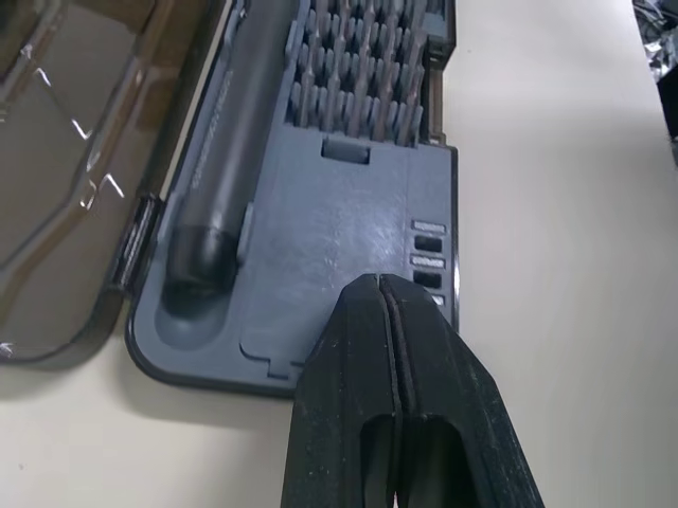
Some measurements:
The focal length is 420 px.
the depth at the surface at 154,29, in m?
Roughly 0.139 metres.

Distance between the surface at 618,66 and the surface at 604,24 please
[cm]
The distance is about 2.6 centimetres.

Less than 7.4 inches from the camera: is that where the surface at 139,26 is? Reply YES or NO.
YES

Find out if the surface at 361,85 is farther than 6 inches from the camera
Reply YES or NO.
NO

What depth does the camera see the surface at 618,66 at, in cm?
17.8 centimetres from the camera.

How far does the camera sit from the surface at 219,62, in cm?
Looks like 12.0 centimetres.

